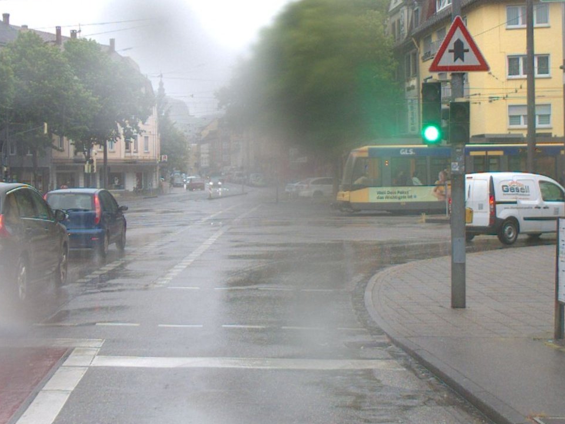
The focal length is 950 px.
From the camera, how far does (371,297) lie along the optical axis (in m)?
14.1

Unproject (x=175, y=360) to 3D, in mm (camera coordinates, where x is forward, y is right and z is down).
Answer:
(8686, -978, 1285)

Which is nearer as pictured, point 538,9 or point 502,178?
point 538,9

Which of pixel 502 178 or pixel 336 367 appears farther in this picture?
pixel 502 178

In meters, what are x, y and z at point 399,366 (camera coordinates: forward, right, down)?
(8.72, 1.05, 1.33)

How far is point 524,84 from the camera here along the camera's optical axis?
10.0 meters

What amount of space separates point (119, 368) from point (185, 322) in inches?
118

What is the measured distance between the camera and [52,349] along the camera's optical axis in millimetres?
8967

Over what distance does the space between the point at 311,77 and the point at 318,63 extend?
110 inches

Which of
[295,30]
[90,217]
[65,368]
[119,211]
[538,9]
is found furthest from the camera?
[295,30]

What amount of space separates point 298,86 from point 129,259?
49924 mm

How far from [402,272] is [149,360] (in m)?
9.49

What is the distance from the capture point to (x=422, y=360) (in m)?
9.04

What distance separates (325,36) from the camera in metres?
62.0

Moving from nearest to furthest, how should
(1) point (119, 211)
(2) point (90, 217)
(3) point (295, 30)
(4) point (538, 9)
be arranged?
(4) point (538, 9), (2) point (90, 217), (1) point (119, 211), (3) point (295, 30)

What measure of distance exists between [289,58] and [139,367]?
5591cm

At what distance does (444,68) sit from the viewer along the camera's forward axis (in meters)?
13.0

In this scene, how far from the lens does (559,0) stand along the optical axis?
9.59m

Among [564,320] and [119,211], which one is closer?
[564,320]

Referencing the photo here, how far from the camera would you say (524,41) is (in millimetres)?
9962

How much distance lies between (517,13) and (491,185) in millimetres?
15210

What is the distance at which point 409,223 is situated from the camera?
42.8ft

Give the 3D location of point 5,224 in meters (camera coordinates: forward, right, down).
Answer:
(11.57, -3.41, 0.15)
